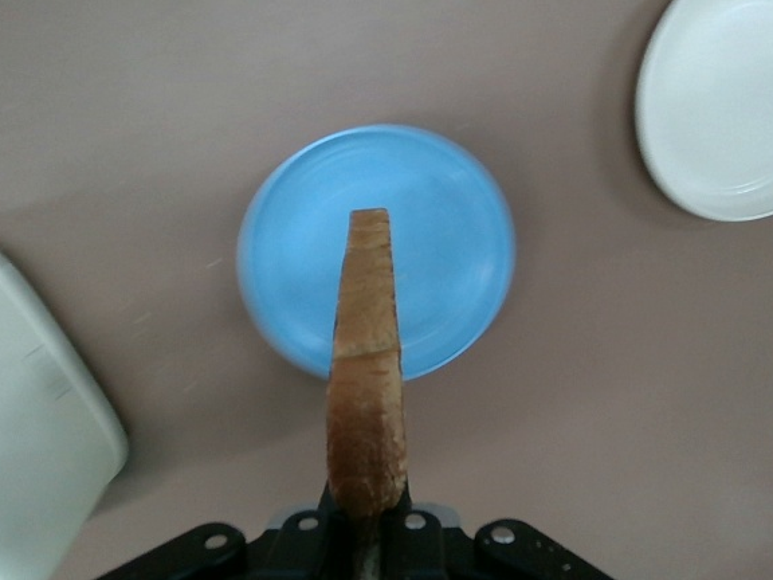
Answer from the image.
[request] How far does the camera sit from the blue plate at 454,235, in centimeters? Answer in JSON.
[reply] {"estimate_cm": 40.3}
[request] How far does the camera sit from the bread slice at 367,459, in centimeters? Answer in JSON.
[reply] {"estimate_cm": 11.6}
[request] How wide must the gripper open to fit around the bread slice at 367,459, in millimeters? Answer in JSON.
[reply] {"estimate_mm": 16}
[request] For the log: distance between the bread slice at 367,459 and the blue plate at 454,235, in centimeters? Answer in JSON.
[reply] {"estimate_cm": 30.1}
